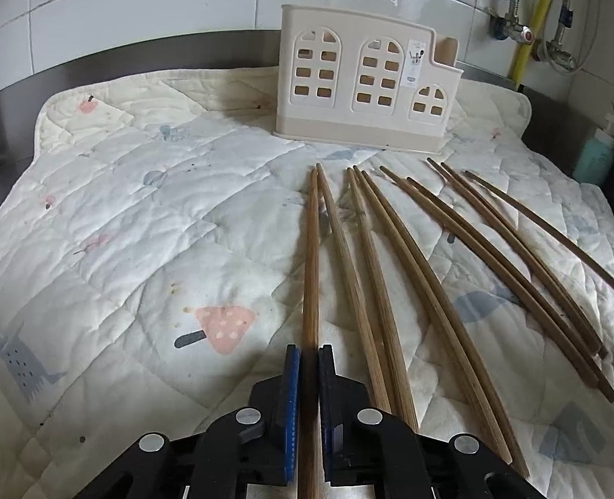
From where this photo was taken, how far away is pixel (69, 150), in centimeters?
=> Approximately 28.9 centimeters.
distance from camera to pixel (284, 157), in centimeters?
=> Approximately 27.2 centimeters.
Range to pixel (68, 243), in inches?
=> Approximately 6.6 inches.
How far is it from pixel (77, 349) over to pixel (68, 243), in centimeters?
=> Approximately 9.2 centimeters.
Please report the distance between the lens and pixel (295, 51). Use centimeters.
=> Approximately 25.6 centimeters.
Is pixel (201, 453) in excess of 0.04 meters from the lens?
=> Yes.
